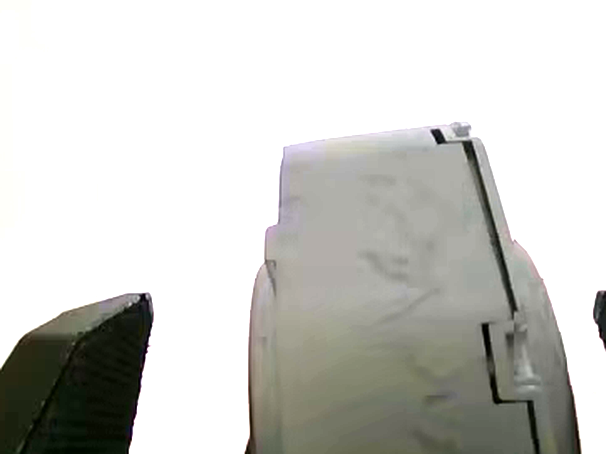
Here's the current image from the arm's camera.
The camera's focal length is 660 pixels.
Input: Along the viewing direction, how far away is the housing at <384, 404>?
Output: The housing at <384, 404> is at a depth of 84 millimetres.
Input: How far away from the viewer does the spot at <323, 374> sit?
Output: From the viewpoint of this photo, the spot at <323, 374> is 87 millimetres away.
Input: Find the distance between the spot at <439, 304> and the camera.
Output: In this image, the depth of the spot at <439, 304> is roughly 91 millimetres.
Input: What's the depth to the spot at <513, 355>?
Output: Seen from the camera, the spot at <513, 355> lies at a depth of 87 millimetres.
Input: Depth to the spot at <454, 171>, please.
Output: Looking through the camera, the spot at <454, 171> is about 105 millimetres away.
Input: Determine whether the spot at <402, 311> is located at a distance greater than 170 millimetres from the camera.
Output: no
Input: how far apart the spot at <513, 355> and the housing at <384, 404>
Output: The straight-line distance between the spot at <513, 355> and the housing at <384, 404> is 18 millimetres.
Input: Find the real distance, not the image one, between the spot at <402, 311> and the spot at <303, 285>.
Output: Going straight from the spot at <402, 311> to the spot at <303, 285> covers 15 millimetres.
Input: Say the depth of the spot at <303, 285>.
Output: The depth of the spot at <303, 285> is 96 millimetres.
